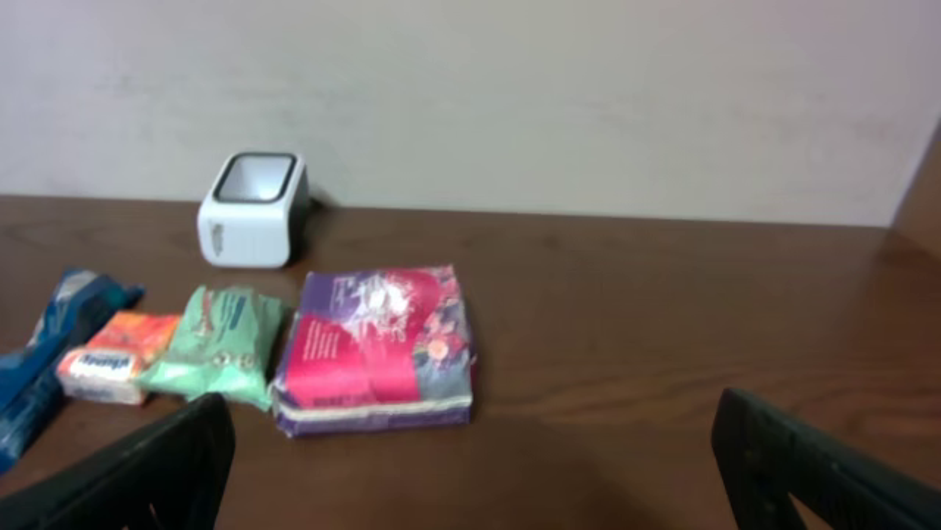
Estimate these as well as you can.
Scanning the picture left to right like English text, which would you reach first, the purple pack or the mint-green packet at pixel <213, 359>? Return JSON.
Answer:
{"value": "the mint-green packet"}
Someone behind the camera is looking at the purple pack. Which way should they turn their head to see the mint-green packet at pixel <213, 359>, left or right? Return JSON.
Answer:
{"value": "left"}
